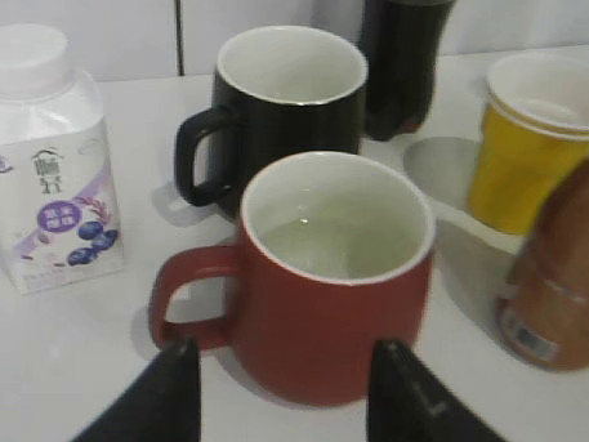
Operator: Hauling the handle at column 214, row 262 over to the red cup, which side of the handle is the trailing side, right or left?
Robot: left
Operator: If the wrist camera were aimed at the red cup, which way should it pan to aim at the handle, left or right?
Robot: left
